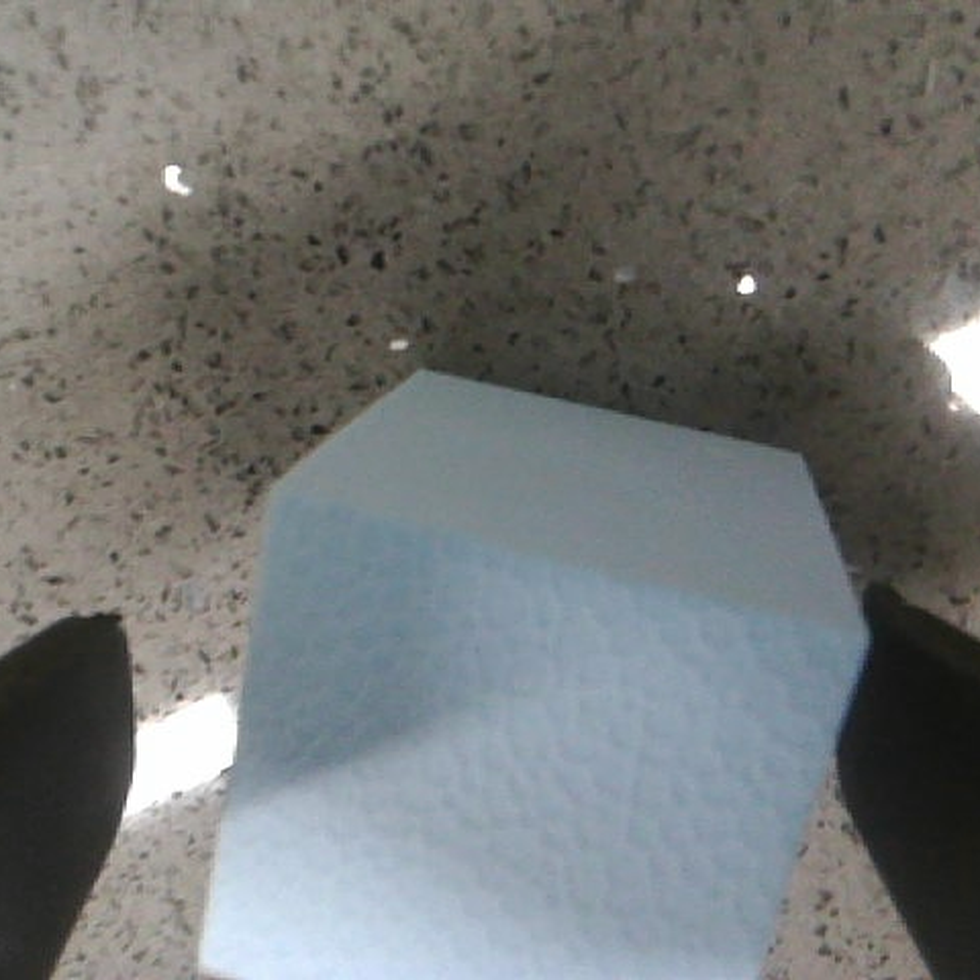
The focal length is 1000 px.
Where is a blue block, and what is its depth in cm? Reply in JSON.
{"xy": [560, 638], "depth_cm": 9.7}
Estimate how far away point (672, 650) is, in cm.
9.4
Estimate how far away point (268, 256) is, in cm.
15.7
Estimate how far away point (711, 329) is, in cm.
14.6
